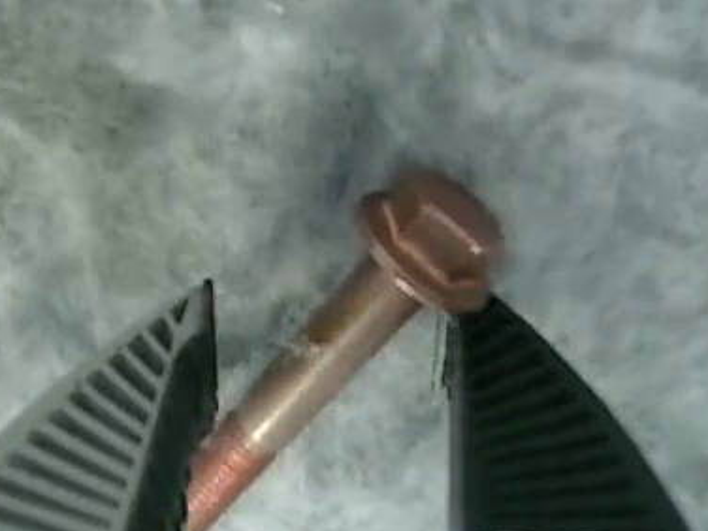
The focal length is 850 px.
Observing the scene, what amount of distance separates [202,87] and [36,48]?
2.5 centimetres

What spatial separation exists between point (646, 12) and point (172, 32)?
0.07 m

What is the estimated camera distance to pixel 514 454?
9.6cm

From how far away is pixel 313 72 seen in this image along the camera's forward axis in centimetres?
11.9

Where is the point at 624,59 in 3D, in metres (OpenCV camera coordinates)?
(0.036, -0.028, 0.115)

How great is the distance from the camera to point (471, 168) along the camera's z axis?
0.12 m

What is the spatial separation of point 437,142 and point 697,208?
37 millimetres

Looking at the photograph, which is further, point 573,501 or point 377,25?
point 377,25

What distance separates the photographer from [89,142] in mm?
125

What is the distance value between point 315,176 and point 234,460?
0.04m

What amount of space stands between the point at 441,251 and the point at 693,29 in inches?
1.74

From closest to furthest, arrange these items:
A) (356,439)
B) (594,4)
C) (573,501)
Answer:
(573,501) < (594,4) < (356,439)

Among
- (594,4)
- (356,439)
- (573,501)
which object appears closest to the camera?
(573,501)

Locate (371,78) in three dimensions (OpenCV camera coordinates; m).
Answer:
(0.003, -0.026, 0.118)

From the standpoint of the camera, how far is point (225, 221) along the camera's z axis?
128 mm

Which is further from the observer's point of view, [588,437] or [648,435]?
[648,435]

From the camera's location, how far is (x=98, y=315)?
13.5 centimetres

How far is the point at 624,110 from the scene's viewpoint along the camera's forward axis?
118 millimetres

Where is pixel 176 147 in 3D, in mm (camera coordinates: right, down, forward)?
(-26, -17, 124)

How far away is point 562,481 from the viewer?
0.302 ft

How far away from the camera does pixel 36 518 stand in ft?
0.28

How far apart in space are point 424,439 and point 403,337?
0.059 ft

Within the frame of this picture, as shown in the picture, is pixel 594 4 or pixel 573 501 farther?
pixel 594 4
